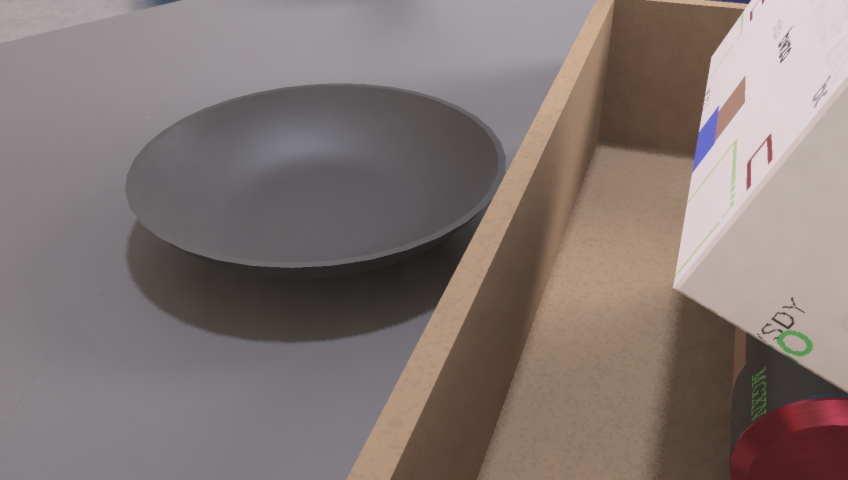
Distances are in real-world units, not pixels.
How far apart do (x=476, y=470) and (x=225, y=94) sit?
308 millimetres

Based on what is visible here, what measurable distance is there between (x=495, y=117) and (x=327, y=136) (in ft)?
0.314

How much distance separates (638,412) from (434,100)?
19.0 centimetres

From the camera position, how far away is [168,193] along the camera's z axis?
343 millimetres

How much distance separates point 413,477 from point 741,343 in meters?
0.119

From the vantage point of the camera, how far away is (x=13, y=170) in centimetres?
39.6

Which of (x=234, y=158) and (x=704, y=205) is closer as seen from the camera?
(x=704, y=205)

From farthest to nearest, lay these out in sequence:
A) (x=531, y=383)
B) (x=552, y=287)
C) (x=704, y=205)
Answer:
(x=552, y=287), (x=531, y=383), (x=704, y=205)

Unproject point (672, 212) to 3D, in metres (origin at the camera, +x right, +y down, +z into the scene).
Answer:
(0.107, -0.012, 0.352)

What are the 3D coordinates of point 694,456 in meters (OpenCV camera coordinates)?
(0.080, 0.064, 0.240)

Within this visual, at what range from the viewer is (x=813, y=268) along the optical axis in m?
0.146

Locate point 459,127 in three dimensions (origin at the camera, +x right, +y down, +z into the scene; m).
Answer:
(0.016, -0.052, 0.375)

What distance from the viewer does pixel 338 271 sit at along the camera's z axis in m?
0.285

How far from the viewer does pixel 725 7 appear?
1.163 ft

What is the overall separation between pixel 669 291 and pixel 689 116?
0.116m

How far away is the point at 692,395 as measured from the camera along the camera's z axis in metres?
0.261

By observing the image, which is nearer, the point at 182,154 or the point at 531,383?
the point at 531,383

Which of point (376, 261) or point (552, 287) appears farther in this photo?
point (552, 287)

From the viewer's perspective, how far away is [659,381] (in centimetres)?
26.6

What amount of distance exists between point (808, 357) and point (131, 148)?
34.8cm

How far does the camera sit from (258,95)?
1.299ft

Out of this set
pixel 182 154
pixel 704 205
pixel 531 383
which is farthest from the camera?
pixel 182 154

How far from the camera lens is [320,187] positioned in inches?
14.60
